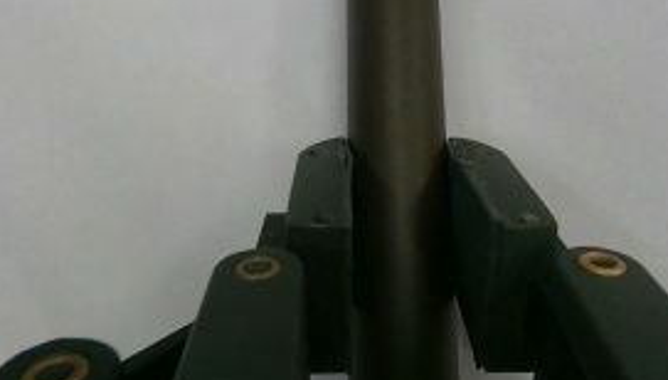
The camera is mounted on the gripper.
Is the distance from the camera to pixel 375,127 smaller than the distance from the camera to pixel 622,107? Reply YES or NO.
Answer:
YES.
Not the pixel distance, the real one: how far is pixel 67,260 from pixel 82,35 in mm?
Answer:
Roughly 51 mm.
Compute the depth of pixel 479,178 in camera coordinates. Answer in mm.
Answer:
Roughly 79 mm.
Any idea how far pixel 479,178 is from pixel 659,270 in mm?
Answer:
Roughly 51 mm.
